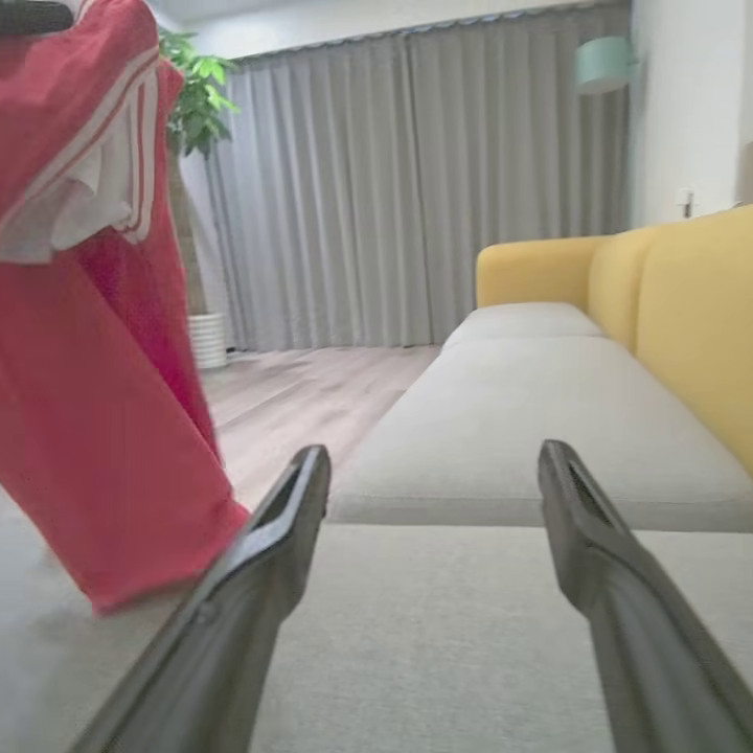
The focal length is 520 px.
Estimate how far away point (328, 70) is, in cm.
344.6
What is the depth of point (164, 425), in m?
0.344
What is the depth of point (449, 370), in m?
1.176
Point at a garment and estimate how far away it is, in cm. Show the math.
Position in the image: (62, 345)
Edge pixels: (14, 38), (102, 611)
Size in the image = sqrt((102 - 14)^2 + (611 - 38)^2) = 580 px
Real size ≈ 33.6 cm
Distance = focal length * real size / size in the image = 520 * 33.6 / 580 = 30.1 cm
